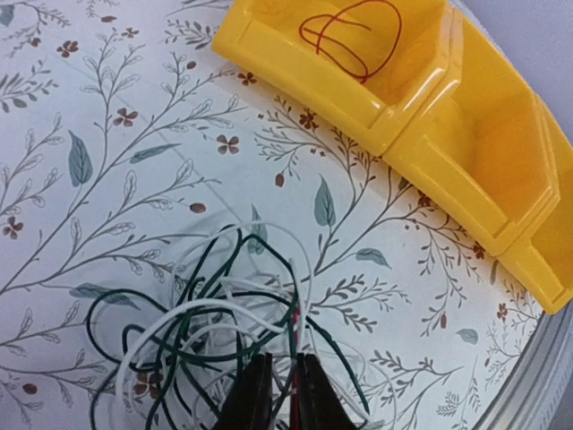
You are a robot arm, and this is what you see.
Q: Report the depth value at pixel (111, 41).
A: Around 16.3cm
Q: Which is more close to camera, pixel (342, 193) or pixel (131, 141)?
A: Pixel (131, 141)
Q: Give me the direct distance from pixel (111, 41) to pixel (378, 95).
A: Around 20.2cm
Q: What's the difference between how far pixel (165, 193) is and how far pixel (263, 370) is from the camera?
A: Around 6.9cm
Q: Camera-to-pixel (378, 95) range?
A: Around 22.1cm
